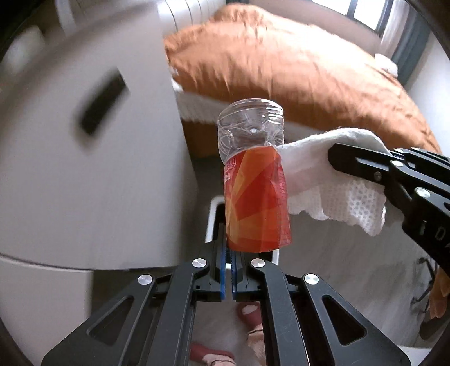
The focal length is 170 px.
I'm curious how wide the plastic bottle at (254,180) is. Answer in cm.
3.6 centimeters
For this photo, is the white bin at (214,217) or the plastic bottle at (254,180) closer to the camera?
the plastic bottle
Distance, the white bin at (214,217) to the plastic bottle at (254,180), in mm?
413 millimeters
